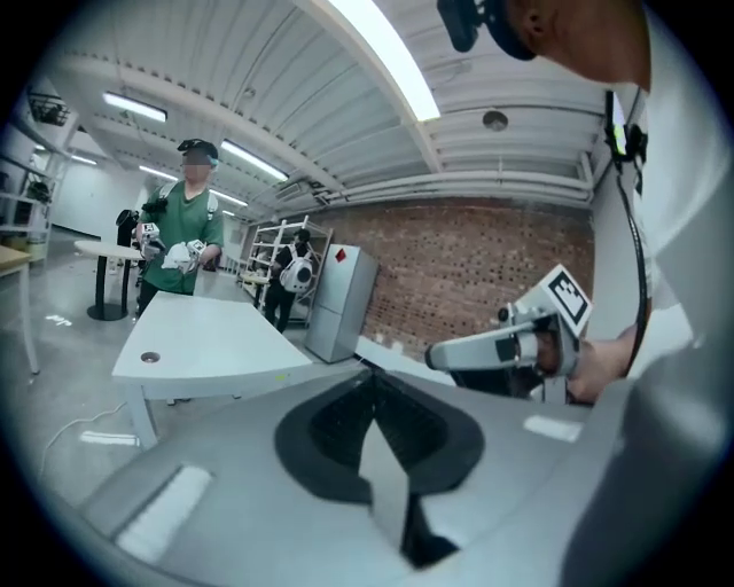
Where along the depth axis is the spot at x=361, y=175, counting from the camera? ~2.58 m
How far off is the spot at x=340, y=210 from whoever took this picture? ~3.19 m
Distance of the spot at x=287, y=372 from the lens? ~0.50 m
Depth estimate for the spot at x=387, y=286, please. ~2.32 m
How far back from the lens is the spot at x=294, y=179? ~3.02 m
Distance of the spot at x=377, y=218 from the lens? ~2.61 m
